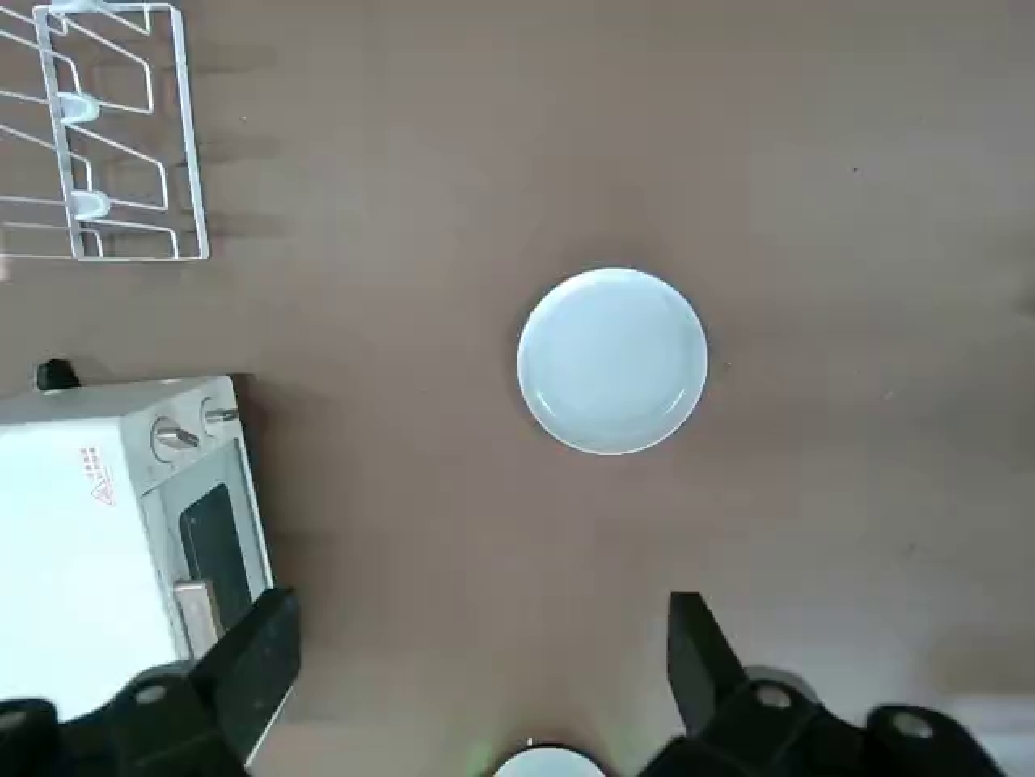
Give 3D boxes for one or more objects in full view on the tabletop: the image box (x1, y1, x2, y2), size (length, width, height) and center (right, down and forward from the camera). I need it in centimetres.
white round object: [518, 269, 707, 455]; [18.1, 17.9, 1.6]; [9.3, -2.6, 62.6] cm

